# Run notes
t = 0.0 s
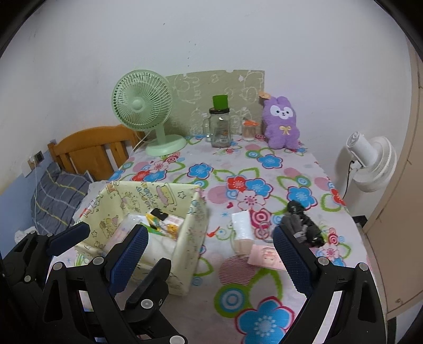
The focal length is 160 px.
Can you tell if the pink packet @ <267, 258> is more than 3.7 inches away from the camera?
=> yes
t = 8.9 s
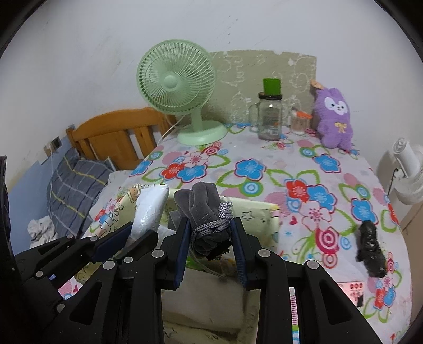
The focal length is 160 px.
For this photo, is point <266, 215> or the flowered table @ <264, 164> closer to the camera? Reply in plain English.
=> Point <266, 215> and the flowered table @ <264, 164> differ in depth, and the closer of them is point <266, 215>.
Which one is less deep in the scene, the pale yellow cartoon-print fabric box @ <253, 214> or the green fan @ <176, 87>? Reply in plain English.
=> Of the pale yellow cartoon-print fabric box @ <253, 214> and the green fan @ <176, 87>, the shallower in depth is the pale yellow cartoon-print fabric box.
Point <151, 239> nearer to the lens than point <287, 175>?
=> yes
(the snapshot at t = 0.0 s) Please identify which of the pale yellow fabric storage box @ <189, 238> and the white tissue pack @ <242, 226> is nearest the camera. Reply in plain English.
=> Looking at the pale yellow fabric storage box @ <189, 238> and the white tissue pack @ <242, 226>, the camera sits closer to the pale yellow fabric storage box.
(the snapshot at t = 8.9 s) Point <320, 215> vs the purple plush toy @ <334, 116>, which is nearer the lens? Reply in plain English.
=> Between point <320, 215> and the purple plush toy @ <334, 116>, the one more in the foreground is point <320, 215>.
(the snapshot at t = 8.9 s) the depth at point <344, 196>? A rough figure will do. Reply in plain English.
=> Measured from the camera, point <344, 196> is 10 inches away.
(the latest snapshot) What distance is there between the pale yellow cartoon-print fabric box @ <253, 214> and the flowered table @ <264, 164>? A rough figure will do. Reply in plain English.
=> The direct distance between the pale yellow cartoon-print fabric box @ <253, 214> and the flowered table @ <264, 164> works out to 9 inches.
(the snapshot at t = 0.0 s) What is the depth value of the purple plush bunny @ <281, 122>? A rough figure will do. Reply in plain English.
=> The purple plush bunny @ <281, 122> lies at roughly 20 inches from the camera.
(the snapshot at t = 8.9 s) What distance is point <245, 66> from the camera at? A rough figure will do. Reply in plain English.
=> Seen from the camera, point <245, 66> lies at a depth of 18 inches.
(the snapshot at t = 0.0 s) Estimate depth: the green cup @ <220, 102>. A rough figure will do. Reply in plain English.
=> The estimated depth of the green cup @ <220, 102> from the camera is 20 inches.
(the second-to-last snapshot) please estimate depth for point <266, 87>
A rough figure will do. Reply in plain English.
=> The distance from the camera to point <266, 87> is 22 inches.
